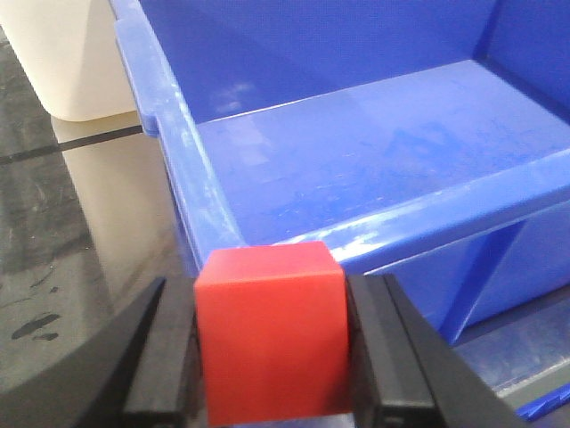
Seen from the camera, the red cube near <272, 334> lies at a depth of 3.7 inches.
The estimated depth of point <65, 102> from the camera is 19.3 inches.
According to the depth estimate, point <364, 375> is 3.2 inches from the camera.
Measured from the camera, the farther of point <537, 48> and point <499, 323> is point <537, 48>.
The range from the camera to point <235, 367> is 3.7 inches.
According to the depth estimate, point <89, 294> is 13.7 inches from the camera.
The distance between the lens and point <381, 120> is 19.4 inches.
